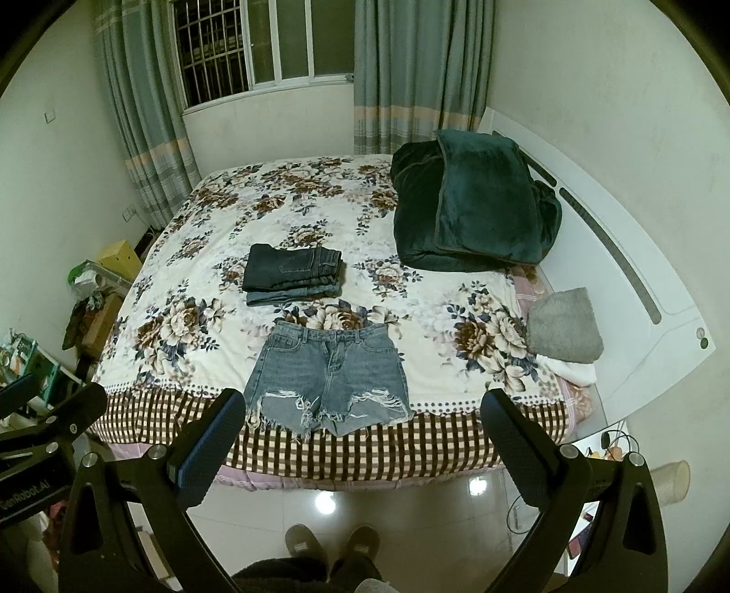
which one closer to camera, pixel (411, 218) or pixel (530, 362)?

pixel (530, 362)

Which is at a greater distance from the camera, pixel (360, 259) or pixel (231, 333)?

pixel (360, 259)

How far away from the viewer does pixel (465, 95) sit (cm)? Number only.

137.9

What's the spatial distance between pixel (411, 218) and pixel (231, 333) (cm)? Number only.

76.6

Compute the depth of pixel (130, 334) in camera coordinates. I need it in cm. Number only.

82.6

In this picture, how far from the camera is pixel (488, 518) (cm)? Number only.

83.5

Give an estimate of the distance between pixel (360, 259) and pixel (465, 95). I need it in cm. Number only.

145.8

